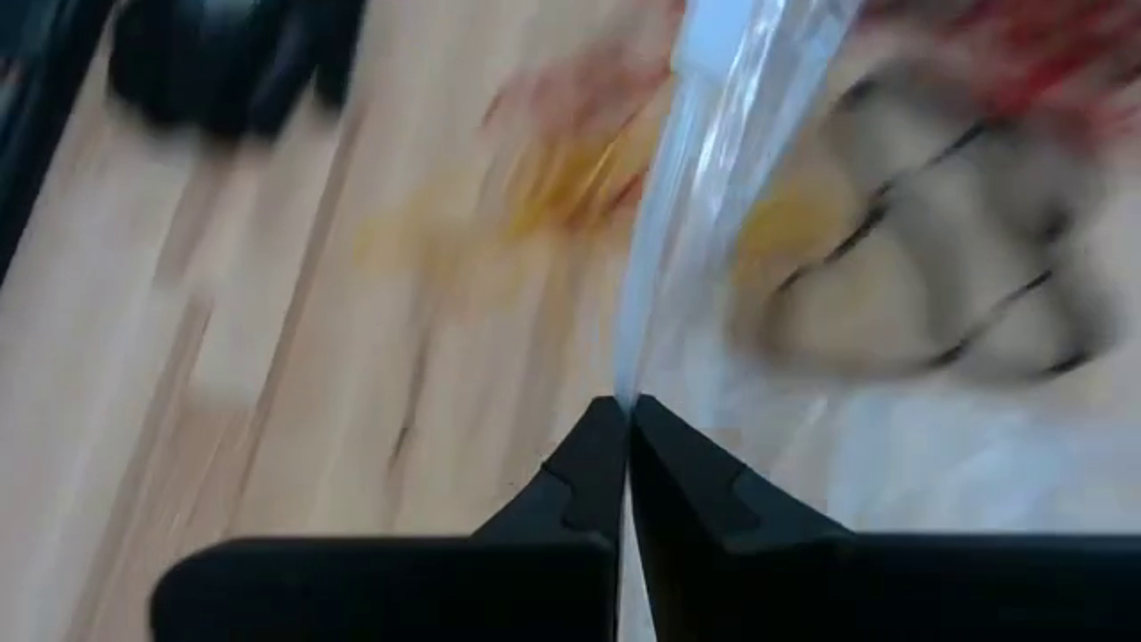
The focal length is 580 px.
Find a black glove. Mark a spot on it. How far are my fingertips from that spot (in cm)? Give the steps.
Where the fingertips would meet: at (628, 427), depth ≈ 11.0 cm
Black glove: at (216, 59), depth ≈ 31.2 cm
Forward = object depth − fingertip depth = 31.2 − 11.0 = 20.2 cm
Right of the fingertips ≈ -20.6 cm
Down from the fingertips ≈ -16.5 cm
Straight-line distance = √(forward² + right² + down²) = √(20.2² + (-20.6)² + (-16.5)²) = 33.2 cm
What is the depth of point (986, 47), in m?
0.273
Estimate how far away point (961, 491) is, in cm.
23.3
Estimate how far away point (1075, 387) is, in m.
0.236
